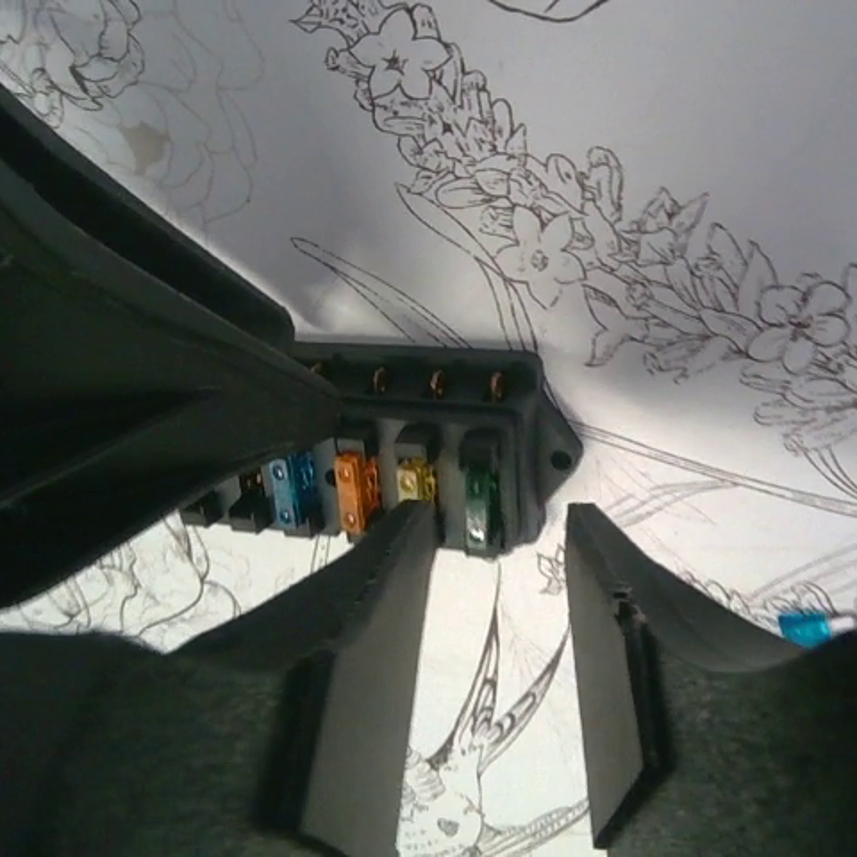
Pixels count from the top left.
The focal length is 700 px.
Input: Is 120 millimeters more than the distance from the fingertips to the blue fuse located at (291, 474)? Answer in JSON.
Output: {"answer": true}
